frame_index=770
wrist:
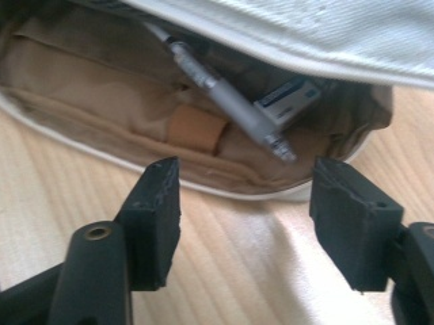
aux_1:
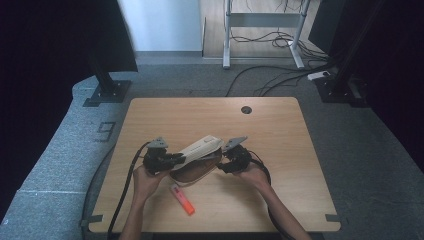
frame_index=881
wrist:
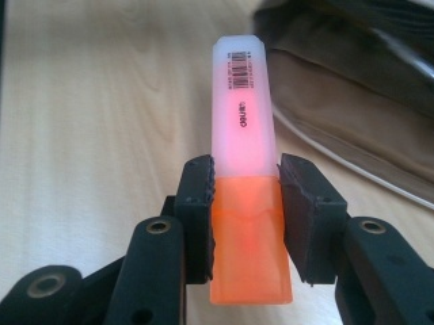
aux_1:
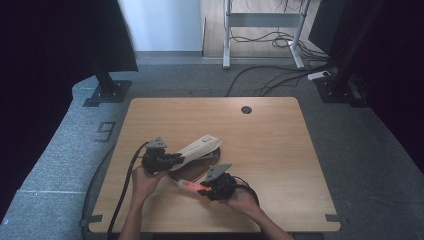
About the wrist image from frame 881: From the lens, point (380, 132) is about 15.4 cm away.
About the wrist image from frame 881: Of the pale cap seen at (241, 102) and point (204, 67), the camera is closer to the pale cap seen at (241, 102).
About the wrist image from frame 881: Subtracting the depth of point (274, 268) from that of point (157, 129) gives 9.9 cm.
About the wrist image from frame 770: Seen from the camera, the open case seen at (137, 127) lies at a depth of 15.3 cm.
